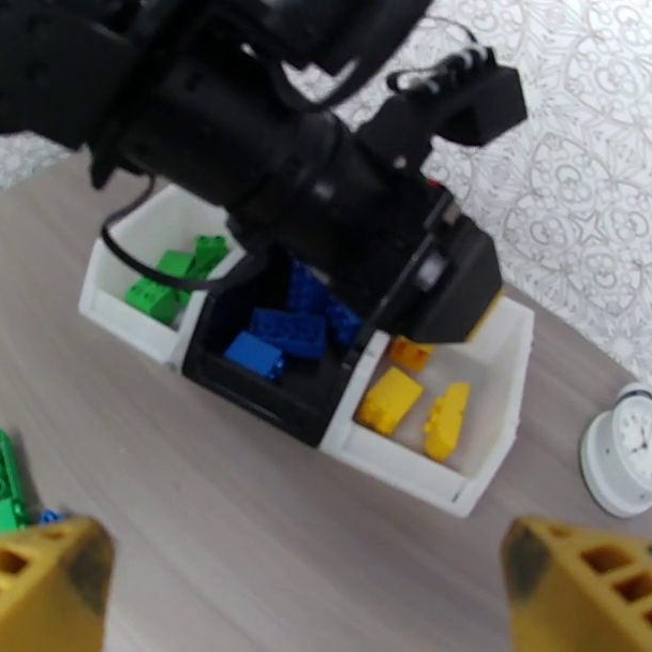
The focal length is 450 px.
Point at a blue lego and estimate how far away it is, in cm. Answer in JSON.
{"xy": [249, 352], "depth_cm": 35.0}
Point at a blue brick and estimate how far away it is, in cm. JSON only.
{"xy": [306, 295], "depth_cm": 39.2}
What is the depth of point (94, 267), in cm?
35.2
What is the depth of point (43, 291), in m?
0.407
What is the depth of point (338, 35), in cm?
11.2
